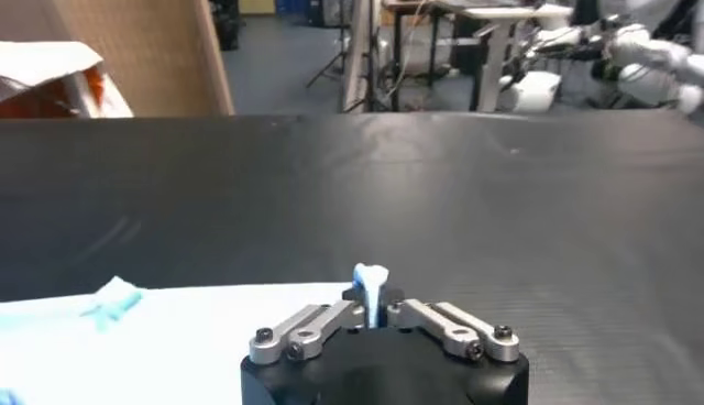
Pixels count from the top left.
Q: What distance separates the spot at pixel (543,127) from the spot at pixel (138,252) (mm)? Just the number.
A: 439
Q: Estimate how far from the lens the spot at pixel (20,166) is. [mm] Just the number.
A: 382
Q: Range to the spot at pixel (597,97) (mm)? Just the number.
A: 2610
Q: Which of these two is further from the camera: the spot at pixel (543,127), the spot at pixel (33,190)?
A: spot at pixel (543,127)
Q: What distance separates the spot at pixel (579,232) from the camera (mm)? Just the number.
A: 276
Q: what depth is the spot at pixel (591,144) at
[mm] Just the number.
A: 390
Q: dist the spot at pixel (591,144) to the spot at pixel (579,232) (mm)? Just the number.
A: 167
